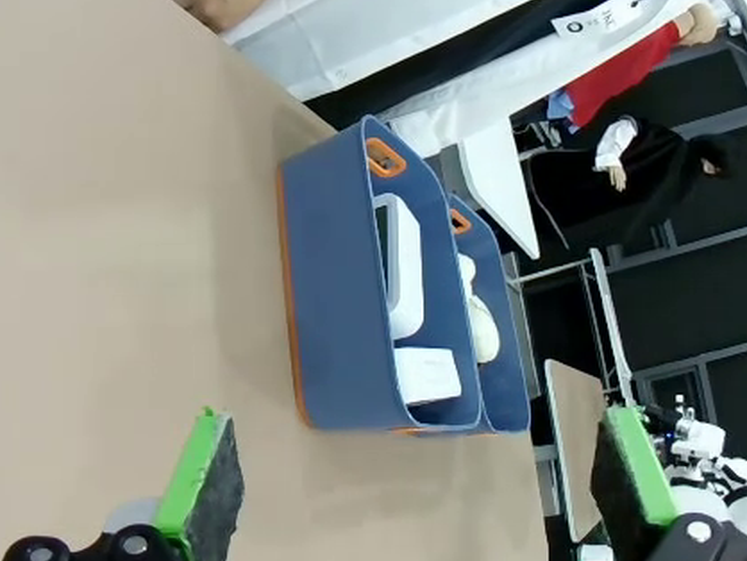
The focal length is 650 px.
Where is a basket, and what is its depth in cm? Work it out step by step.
Pixel: (336, 276)
Opposite edges: (347, 128), (394, 428)
Apparent size = √((394 − 347)² + (428 − 128)²) = 304 px
Real size ≈ 25.4 cm
Distance from the camera = focal length × real size ÷ apparent size = 650 × 25.4 ÷ 304 = 54.3 cm
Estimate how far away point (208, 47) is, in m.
0.532
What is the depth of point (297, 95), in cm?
71.7
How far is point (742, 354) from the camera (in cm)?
438.1
